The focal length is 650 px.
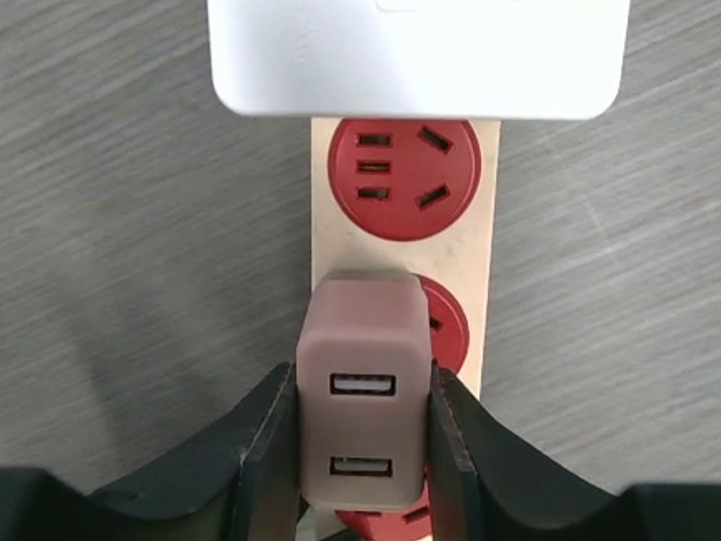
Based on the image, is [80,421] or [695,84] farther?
[80,421]

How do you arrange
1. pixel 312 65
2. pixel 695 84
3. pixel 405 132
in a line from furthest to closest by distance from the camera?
1. pixel 695 84
2. pixel 405 132
3. pixel 312 65

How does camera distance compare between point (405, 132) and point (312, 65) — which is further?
point (405, 132)

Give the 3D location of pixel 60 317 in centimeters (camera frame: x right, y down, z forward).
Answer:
(-9.7, 1.5, 21.3)

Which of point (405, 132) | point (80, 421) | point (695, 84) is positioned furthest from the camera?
point (80, 421)

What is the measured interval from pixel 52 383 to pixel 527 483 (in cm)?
18.4

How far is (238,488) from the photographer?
0.086 meters

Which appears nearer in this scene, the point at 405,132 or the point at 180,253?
the point at 405,132

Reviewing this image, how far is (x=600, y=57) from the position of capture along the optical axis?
0.101m

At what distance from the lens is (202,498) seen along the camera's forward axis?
73mm

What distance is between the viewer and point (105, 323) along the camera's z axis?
0.213 m

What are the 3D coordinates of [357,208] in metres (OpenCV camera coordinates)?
(-0.001, -0.015, 0.160)

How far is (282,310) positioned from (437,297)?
0.066m

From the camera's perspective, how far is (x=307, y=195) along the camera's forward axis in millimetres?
205

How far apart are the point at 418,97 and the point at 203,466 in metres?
0.065

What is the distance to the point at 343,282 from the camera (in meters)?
0.147

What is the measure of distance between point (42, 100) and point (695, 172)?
0.201m

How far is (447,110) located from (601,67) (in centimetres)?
2.5

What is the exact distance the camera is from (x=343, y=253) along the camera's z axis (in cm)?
16.5

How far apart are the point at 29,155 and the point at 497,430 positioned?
173 millimetres

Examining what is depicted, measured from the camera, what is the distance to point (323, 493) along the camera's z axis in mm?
130

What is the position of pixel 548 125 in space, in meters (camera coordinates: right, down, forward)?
(0.057, -0.044, 0.198)

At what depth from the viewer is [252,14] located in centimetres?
10.6
